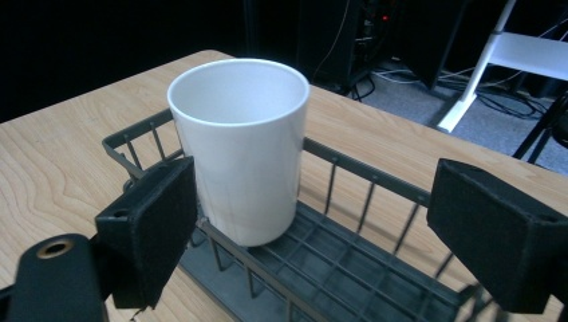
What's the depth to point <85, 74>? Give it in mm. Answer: 1021 mm
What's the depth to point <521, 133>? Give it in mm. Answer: 1394 mm
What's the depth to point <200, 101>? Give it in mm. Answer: 176 mm
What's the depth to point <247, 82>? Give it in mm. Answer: 185 mm
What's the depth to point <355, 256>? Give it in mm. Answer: 202 mm
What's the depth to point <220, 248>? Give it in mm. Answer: 224 mm
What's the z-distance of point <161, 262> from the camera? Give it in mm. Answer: 72 mm
